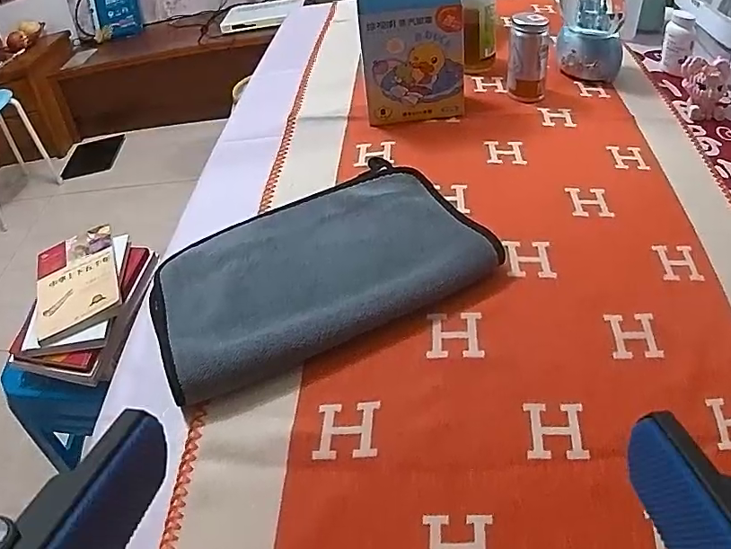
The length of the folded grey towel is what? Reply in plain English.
Approximately 296 millimetres.
